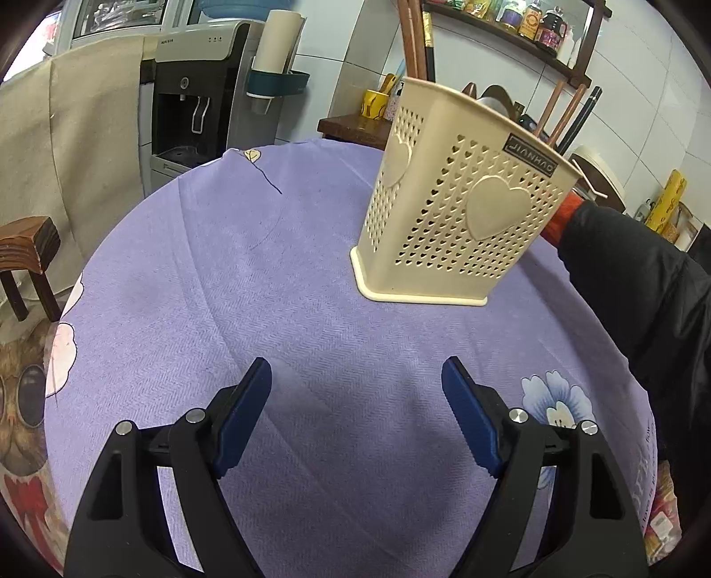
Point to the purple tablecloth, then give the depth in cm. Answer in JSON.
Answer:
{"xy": [284, 284], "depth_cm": 19.3}

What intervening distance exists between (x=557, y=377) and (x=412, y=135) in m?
0.247

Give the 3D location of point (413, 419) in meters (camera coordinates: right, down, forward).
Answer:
(0.035, 0.079, 0.147)

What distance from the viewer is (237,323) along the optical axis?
160 mm

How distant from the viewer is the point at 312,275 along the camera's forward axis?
0.680 ft

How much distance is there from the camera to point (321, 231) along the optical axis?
9.79 inches

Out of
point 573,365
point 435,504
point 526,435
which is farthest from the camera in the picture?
point 573,365

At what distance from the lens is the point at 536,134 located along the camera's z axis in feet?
0.576

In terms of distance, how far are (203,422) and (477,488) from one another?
0.505ft

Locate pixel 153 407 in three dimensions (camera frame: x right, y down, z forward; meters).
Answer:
(-0.107, 0.064, 0.105)

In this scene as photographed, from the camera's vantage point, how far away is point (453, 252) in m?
0.187

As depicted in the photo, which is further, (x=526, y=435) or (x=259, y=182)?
(x=259, y=182)

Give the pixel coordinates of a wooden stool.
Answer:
(26, 258)

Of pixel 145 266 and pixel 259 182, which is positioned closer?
pixel 145 266

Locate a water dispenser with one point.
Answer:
(195, 98)

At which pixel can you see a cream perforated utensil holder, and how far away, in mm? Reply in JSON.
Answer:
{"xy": [457, 200], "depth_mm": 153}

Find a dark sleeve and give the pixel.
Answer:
(640, 284)

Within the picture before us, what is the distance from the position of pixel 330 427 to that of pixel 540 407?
17.4cm

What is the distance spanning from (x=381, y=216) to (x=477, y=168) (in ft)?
0.239

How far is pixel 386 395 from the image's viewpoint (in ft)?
0.508

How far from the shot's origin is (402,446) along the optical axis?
0.133 m

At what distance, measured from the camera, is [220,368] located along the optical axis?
0.445 feet
